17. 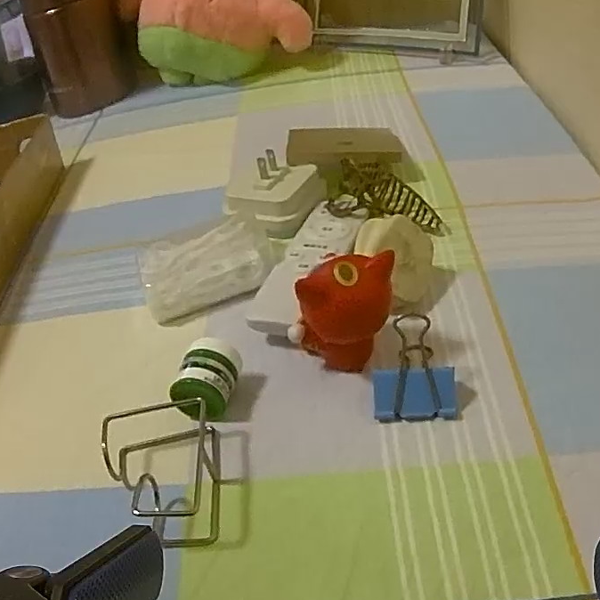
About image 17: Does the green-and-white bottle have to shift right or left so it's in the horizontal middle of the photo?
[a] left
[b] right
b
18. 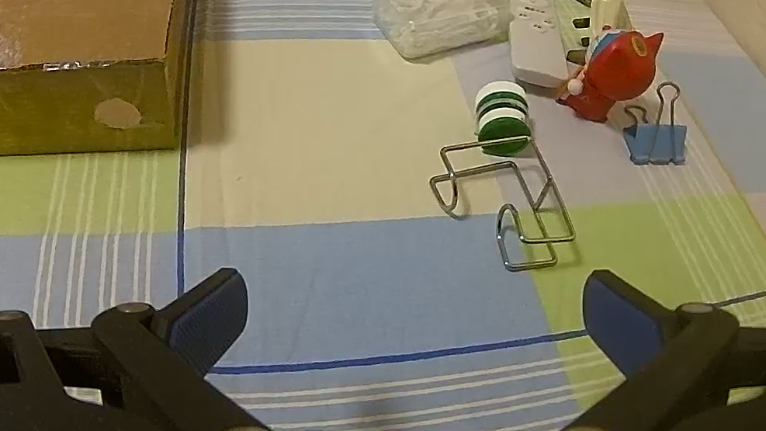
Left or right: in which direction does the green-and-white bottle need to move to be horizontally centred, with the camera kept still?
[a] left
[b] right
a
